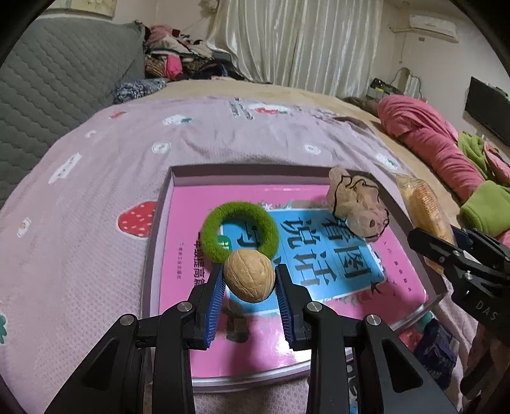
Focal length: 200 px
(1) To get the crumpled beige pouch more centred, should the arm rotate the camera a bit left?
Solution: no
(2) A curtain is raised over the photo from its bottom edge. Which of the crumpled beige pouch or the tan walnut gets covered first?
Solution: the tan walnut
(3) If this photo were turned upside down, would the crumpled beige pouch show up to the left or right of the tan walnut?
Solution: left
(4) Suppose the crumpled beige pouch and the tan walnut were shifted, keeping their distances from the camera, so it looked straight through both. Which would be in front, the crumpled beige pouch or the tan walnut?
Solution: the tan walnut
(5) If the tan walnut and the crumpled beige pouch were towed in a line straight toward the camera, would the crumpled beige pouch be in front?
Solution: no
